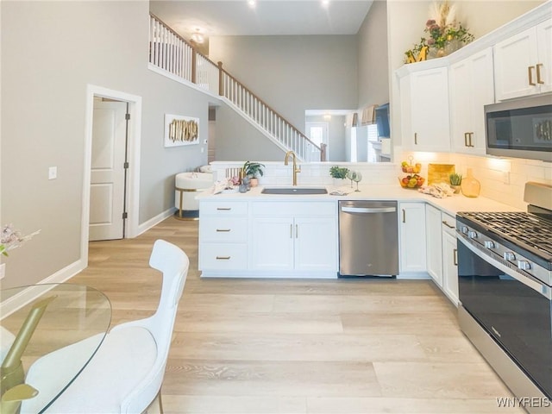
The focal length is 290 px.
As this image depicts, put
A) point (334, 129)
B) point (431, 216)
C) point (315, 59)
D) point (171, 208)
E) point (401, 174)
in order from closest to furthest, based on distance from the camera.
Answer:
point (431, 216), point (401, 174), point (171, 208), point (315, 59), point (334, 129)

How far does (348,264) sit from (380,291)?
0.42 meters

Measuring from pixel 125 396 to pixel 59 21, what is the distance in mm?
3573

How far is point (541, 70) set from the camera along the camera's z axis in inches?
73.0

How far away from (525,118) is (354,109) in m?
7.04

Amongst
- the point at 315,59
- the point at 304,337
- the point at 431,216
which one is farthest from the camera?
the point at 315,59

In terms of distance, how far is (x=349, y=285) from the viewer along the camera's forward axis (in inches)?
121

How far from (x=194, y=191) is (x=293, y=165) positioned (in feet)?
9.32

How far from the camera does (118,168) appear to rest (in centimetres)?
461

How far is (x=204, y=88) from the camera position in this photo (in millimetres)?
7285

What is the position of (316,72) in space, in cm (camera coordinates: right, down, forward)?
(120, -395, 856)

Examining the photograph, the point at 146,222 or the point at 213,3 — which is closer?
the point at 146,222

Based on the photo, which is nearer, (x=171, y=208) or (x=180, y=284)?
(x=180, y=284)

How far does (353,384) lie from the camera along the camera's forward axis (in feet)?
5.74

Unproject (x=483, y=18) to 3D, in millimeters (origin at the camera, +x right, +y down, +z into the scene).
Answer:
(2138, -1943, 3018)

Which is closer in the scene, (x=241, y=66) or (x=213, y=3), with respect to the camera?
(x=213, y=3)

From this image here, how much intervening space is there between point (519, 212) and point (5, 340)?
320cm

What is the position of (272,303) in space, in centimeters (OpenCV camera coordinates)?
(-3, 90, 274)

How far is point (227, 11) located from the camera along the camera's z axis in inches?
276

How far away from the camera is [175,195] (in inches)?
242

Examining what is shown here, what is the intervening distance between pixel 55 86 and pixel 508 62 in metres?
4.01

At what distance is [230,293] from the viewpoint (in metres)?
2.95

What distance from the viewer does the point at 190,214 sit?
614 centimetres
